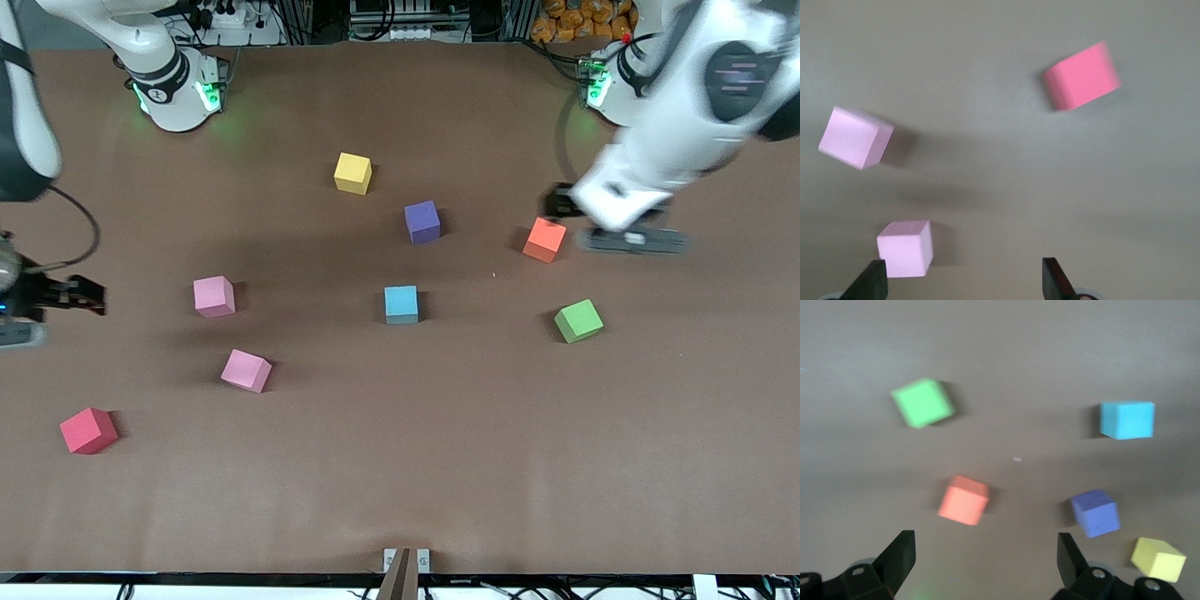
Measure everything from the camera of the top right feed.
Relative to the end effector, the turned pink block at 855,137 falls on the left.
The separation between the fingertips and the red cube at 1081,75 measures 27 cm.
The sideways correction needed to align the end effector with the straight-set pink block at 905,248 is 9 cm to the left.
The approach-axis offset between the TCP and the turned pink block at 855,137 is 20 cm.
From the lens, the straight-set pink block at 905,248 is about 36 cm away.
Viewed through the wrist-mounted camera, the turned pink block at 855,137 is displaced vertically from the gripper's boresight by 8 cm up.
